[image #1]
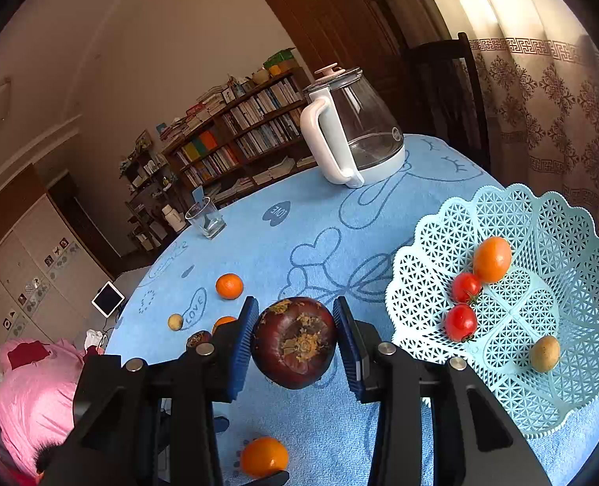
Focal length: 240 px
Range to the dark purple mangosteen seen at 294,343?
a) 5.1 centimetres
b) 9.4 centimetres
b) 9.4 centimetres

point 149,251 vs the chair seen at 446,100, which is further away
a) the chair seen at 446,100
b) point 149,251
b) point 149,251

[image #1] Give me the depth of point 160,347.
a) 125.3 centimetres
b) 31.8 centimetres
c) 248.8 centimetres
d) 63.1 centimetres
b) 31.8 centimetres

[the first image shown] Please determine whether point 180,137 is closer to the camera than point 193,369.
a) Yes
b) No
b) No

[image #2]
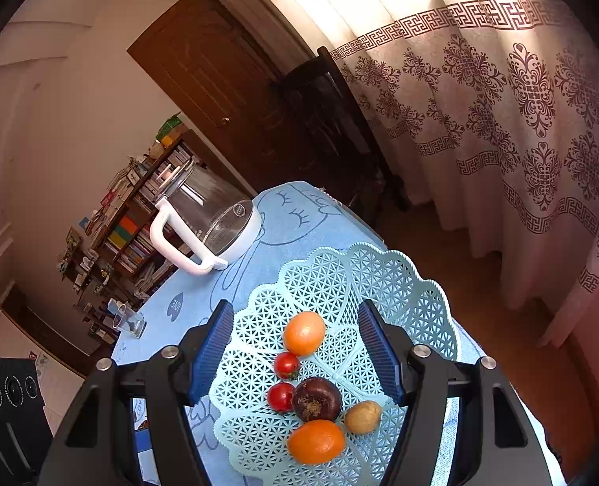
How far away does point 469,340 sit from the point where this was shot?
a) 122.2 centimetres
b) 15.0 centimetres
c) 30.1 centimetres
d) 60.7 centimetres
b) 15.0 centimetres

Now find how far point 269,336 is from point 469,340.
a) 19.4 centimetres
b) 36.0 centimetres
a) 19.4 centimetres

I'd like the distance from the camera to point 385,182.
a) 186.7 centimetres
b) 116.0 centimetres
b) 116.0 centimetres

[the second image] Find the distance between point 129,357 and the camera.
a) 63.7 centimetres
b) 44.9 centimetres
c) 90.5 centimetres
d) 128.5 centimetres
b) 44.9 centimetres

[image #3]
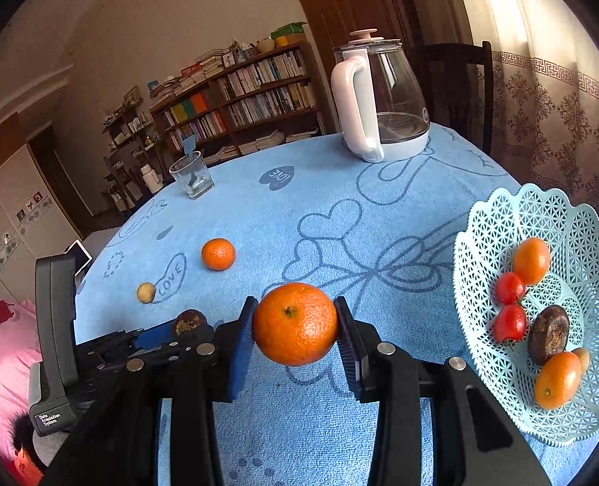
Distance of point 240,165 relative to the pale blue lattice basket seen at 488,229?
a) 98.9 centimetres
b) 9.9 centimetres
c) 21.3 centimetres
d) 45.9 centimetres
d) 45.9 centimetres

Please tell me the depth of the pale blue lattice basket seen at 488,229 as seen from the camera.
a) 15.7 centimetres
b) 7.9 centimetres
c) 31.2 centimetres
a) 15.7 centimetres

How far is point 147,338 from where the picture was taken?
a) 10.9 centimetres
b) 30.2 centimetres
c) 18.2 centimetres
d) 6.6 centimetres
c) 18.2 centimetres

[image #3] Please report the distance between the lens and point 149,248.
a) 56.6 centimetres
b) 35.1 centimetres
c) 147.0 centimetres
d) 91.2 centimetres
b) 35.1 centimetres

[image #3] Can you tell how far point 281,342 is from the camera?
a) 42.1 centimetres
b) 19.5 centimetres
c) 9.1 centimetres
c) 9.1 centimetres

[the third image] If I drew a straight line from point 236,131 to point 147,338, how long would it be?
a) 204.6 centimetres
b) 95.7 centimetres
a) 204.6 centimetres

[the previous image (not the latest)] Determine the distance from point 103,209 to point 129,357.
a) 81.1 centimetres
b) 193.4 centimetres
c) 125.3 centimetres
b) 193.4 centimetres

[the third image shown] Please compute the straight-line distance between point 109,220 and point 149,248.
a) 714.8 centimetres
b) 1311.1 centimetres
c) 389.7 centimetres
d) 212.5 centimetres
c) 389.7 centimetres

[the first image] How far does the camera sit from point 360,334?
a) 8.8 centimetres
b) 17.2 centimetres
a) 8.8 centimetres

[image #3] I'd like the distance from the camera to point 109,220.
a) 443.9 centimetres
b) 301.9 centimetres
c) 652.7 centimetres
b) 301.9 centimetres

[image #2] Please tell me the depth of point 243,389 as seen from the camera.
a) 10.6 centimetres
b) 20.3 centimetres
b) 20.3 centimetres

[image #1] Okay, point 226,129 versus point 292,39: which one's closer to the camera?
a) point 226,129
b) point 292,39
b) point 292,39

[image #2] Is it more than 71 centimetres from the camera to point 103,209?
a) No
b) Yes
b) Yes

